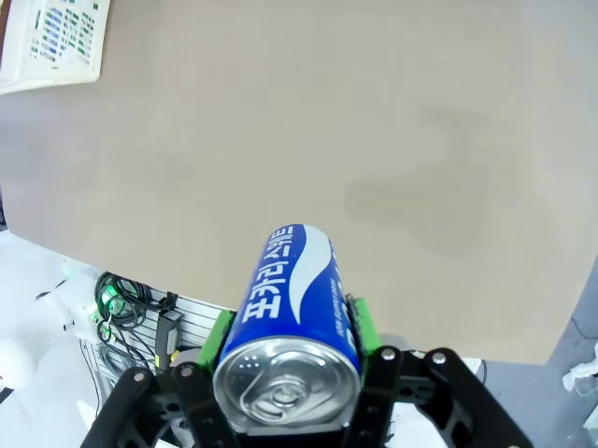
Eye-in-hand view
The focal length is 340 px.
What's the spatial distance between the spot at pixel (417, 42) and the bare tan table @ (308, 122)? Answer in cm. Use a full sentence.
Taking depth into account, the spot at pixel (417, 42) and the bare tan table @ (308, 122) are 16.6 cm apart.
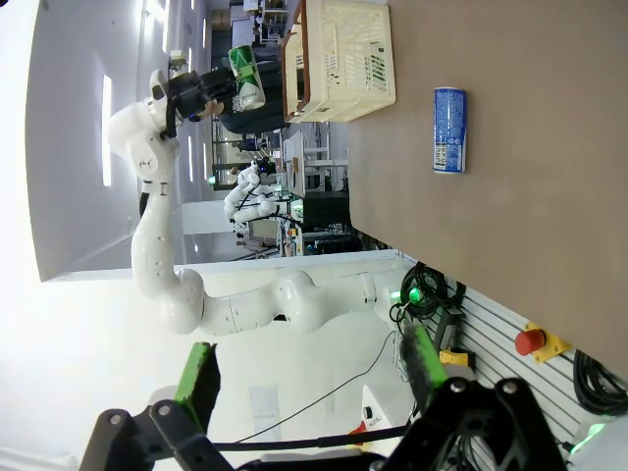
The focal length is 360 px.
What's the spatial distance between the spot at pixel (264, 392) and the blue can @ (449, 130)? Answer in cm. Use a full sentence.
Taking depth into account, the spot at pixel (264, 392) and the blue can @ (449, 130) are 205.4 cm apart.
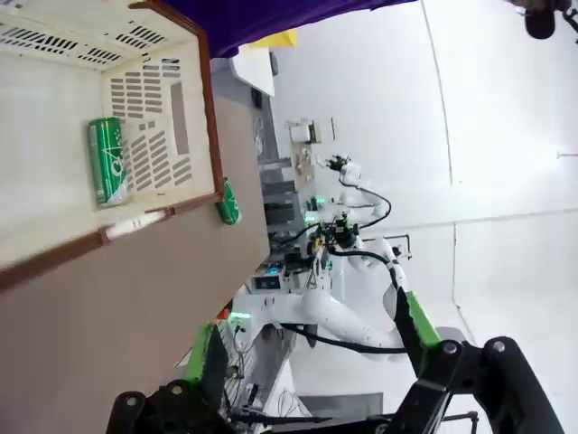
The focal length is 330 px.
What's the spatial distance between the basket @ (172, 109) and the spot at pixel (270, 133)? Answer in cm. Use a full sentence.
Taking depth into account, the basket @ (172, 109) and the spot at pixel (270, 133) are 408.3 cm apart.
